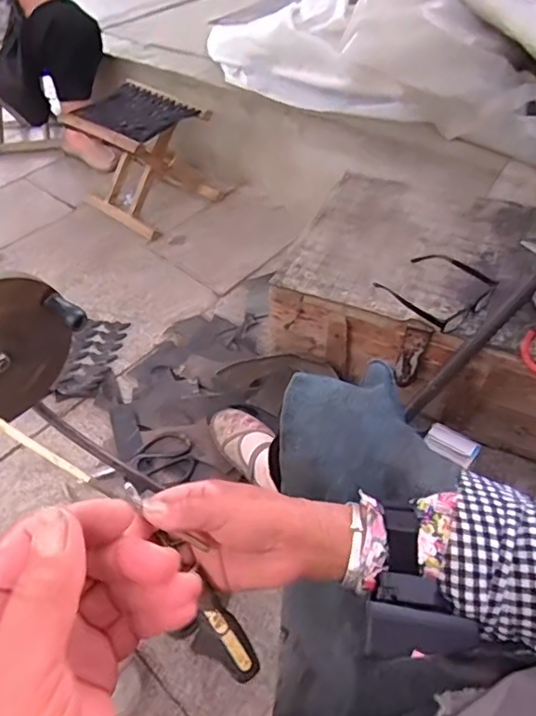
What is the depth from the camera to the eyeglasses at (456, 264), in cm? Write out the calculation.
Opposite edges: (373, 285), (497, 282)
True size across the line of sight ≈ 19.9 cm
Size in pixels = √((497 - 373)² + (285 - 282)²) = 124 px
Focal length ≈ 540 px
Depth = focal length · true size / size in pixels = 540 · 19.9 / 124 = 86.7 cm
